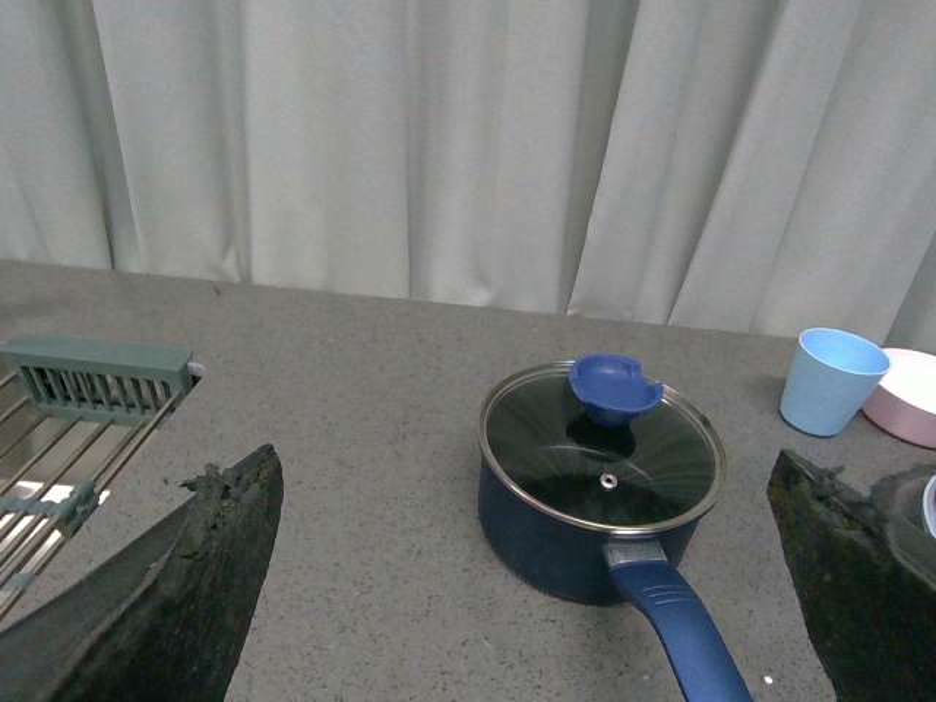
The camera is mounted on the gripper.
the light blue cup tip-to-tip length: 10.3 centimeters
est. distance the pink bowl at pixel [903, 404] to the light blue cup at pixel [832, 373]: 9.0 centimeters
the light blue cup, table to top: 8.1 centimeters
